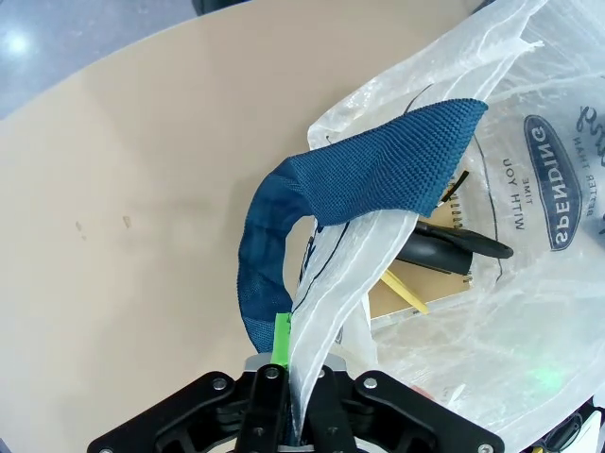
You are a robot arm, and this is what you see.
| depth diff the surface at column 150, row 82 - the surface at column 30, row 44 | -52 centimeters |
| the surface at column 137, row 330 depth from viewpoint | 35 centimeters |
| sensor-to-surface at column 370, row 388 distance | 9 centimeters |
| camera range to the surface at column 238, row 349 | 36 centimeters |
